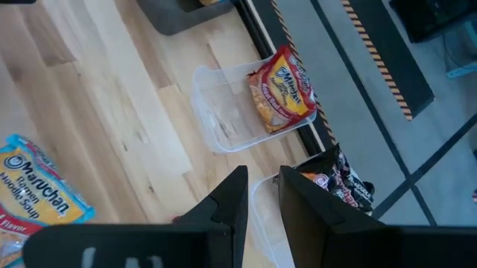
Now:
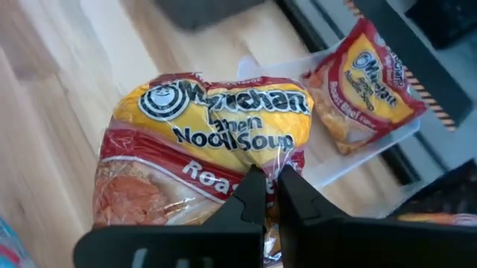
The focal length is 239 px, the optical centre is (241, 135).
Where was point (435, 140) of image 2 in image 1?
[393, 127]
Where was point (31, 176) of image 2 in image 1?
[60, 130]
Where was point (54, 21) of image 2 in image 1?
[69, 22]
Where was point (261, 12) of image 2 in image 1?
[225, 19]
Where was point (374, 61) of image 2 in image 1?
[289, 73]
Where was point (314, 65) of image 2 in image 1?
[257, 67]
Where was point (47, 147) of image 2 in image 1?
[69, 113]
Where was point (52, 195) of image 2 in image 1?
[73, 143]
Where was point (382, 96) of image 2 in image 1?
[294, 97]
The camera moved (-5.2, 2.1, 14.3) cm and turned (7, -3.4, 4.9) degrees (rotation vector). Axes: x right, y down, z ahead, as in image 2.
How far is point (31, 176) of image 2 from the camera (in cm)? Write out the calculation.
Same point in image 1: (60, 130)
Lens distortion: small
With the camera's turn undone = (60, 130) rotated by (-7, 3.4, -4.9) degrees = (81, 173)
Disparity in x = 81 - 31 = 50 px
Pixels from centre = 81 - 241 = -160 px
Depth = (focal length * move right - pixels from centre * move ahead) / disparity = (239 * (-5.2) - (-160) * 14.3) / 50 = (-1242.8 - (-2288)) / 50 = 1045.2 / 50 = 20.9 cm
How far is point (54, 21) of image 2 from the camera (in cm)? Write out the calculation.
Same point in image 1: (69, 22)
Lens distortion: small
With the camera's turn undone = (69, 22) rotated by (-7, 3.4, -4.9) degrees = (89, 73)
Disparity in y = 73 - 21 = 52 px
Pixels from centre = 73 - 135 = -62 px
Depth = (focal length * move down - pixels from centre * move ahead) / disparity = (239 * 2.1 - (-62) * 14.3) / 52 = (501.9 - (-886.6)) / 52 = 1388.5 / 52 = 26.7 cm
